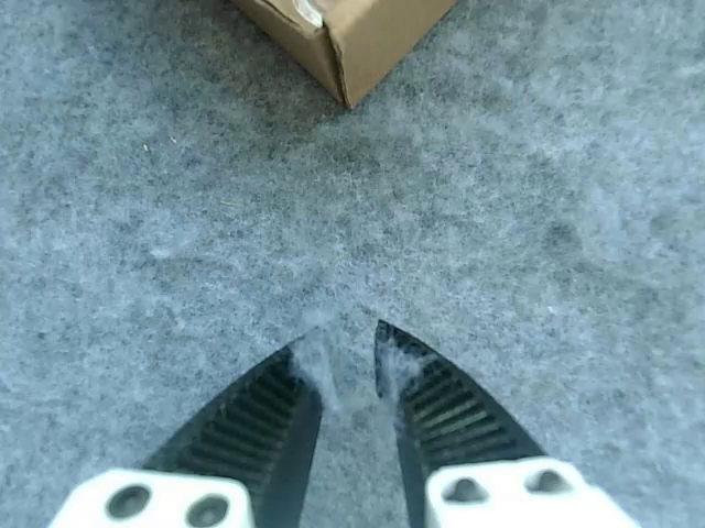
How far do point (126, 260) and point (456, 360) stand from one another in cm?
9.7

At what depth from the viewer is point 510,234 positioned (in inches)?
5.24

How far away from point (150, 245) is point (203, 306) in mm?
24

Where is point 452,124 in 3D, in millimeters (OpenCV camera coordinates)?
(28, -38, 137)

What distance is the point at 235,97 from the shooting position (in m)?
0.14

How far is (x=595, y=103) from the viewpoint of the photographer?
134 mm

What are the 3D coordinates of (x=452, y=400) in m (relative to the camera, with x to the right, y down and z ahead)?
(0.020, 0.028, 0.101)

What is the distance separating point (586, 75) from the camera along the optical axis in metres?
0.13

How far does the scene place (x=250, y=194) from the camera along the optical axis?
0.464 ft

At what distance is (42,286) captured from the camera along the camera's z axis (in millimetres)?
146

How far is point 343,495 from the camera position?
5.22 inches

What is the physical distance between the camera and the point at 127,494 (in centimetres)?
7.3

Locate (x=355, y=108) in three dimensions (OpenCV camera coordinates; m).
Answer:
(0.001, -0.044, 0.141)

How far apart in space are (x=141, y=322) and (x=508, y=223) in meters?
0.11

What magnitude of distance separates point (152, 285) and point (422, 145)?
86 millimetres

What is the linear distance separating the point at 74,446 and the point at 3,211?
72 millimetres

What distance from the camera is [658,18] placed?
5.21 inches

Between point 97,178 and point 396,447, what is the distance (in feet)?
0.38
